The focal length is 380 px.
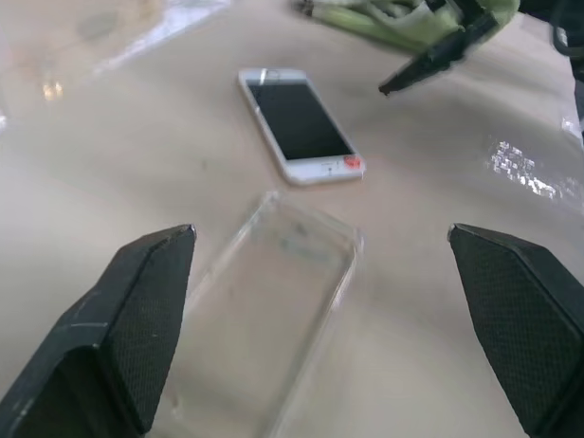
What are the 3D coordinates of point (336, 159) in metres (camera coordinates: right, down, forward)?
(0.028, -0.037, 0.235)

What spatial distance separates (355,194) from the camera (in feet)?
0.730

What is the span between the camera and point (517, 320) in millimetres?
71

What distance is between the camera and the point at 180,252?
0.302ft

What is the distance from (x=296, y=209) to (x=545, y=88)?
1.120 ft

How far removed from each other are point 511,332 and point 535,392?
1.1 cm

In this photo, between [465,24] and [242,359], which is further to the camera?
[465,24]

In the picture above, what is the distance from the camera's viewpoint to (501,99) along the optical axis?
0.347m

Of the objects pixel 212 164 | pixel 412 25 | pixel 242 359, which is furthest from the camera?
pixel 412 25

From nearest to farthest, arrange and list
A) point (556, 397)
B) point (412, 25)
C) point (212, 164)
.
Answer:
point (556, 397)
point (212, 164)
point (412, 25)

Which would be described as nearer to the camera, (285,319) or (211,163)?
(285,319)

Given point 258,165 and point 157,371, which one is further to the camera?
point 258,165

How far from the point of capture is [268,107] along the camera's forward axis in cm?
25.8

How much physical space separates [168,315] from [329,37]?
0.347 meters

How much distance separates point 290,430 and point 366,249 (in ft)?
0.315

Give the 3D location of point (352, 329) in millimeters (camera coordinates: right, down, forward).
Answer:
(27, 49, 165)

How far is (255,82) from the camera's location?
0.276 meters

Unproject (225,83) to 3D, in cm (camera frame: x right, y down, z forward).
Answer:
(-4.8, -9.8, 26.9)

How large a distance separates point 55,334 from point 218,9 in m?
0.361

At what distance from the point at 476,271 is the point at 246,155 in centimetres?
16.2

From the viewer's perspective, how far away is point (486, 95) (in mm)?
345

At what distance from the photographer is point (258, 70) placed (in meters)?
0.288

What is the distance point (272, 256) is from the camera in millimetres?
183
